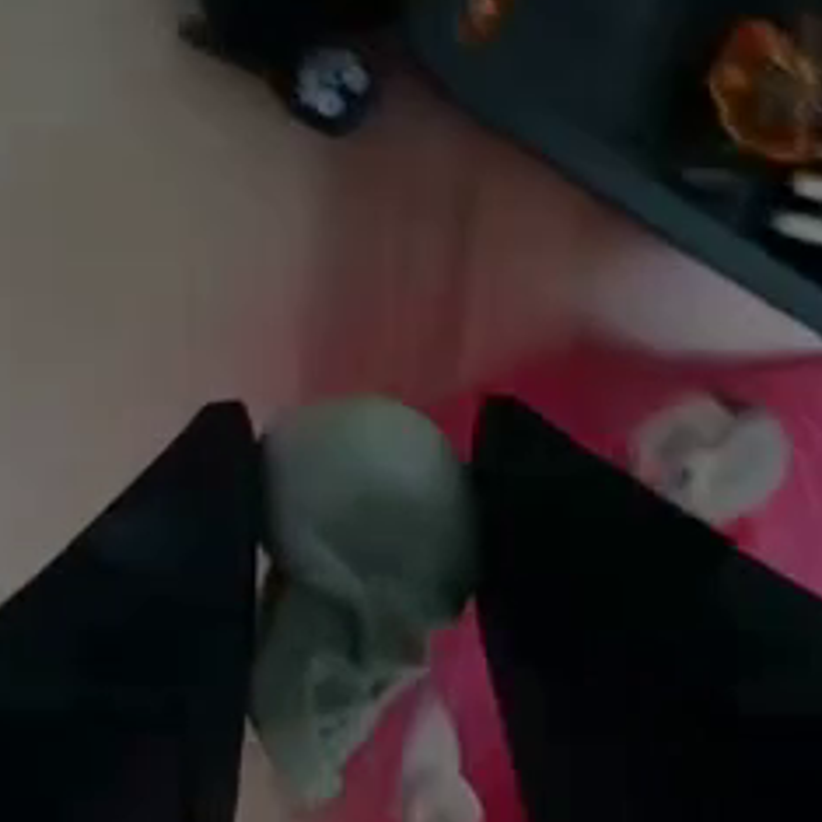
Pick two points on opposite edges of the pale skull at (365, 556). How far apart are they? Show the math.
Actual size ~ 3.3 cm
Opposite edges: (355, 749), (375, 396)
Apparent size = sqrt((375 - 355)**2 + (749 - 396)**2) = 354 px
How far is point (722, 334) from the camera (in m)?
0.20
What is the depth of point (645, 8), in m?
0.18
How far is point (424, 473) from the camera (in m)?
0.10
